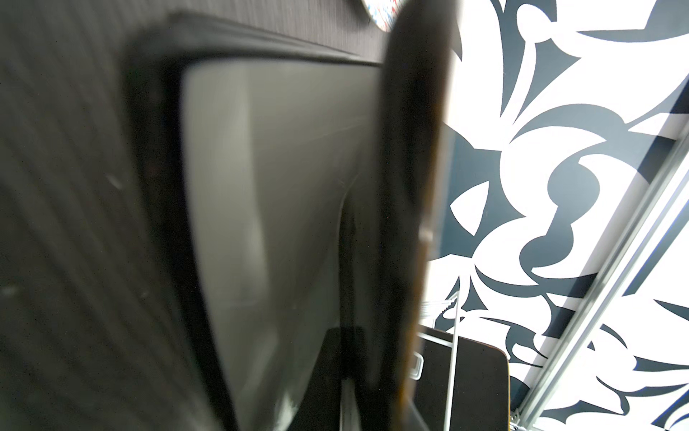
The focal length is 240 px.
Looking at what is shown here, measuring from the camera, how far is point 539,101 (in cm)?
38.4

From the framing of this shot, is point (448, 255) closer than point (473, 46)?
No

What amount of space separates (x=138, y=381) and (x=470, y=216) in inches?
20.95

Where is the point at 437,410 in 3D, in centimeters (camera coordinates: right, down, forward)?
(8.5, 19.4, 24.4)

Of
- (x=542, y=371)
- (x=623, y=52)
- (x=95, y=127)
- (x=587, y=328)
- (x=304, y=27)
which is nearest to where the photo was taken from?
(x=95, y=127)

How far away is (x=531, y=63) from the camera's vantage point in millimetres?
367

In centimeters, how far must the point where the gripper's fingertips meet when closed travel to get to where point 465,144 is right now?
43.7

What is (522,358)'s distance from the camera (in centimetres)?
61.3

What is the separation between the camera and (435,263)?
1.893 feet

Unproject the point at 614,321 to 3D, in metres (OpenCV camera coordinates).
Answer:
(0.531, 0.221, 0.489)

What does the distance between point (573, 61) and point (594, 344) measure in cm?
55.0

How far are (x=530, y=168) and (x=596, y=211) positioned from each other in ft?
0.438

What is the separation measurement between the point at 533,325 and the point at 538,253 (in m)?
0.191

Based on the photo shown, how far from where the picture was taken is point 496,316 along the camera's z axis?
1.924ft

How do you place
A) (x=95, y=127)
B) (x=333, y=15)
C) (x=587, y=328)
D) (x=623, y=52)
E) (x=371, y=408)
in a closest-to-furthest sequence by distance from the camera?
(x=95, y=127) < (x=371, y=408) < (x=333, y=15) < (x=623, y=52) < (x=587, y=328)

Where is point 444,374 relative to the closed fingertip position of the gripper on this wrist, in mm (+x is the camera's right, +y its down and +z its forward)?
(98, 116, 161)

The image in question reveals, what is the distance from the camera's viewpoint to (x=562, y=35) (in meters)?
0.342

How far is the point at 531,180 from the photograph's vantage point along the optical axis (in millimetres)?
437

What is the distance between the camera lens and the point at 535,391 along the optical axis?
61.6 centimetres

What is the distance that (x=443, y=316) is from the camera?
64.0 cm

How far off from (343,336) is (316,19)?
0.417 ft

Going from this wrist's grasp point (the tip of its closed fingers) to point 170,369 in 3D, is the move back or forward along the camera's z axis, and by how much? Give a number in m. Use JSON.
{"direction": "back", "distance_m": 0.025}

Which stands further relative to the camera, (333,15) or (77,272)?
(333,15)

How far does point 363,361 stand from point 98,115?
0.088 metres

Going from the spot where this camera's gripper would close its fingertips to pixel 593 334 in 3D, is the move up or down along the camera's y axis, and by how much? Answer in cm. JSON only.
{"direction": "down", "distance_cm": 19.0}

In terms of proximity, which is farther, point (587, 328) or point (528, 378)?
point (528, 378)

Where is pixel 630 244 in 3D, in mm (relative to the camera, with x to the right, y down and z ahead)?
(458, 60, 398)
